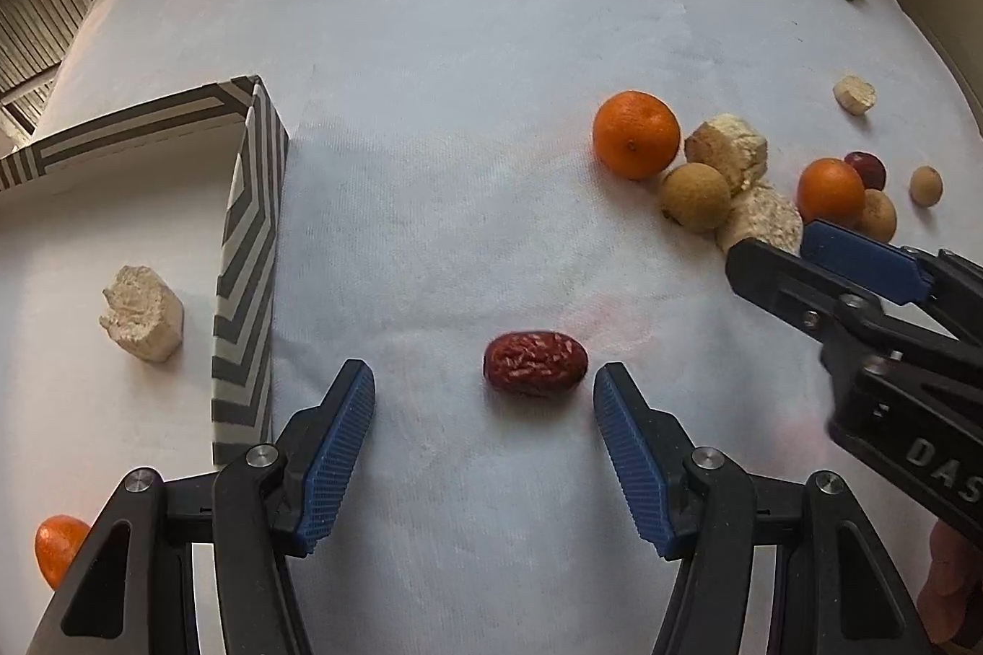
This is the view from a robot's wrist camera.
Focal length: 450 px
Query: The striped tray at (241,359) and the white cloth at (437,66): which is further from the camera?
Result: The white cloth.
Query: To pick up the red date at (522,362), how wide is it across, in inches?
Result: 0.7 inches.
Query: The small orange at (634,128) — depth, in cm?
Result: 13.7 centimeters.
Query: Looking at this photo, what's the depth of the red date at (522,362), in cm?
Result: 11.6 centimeters.
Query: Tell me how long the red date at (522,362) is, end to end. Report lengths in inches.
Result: 1.1 inches.
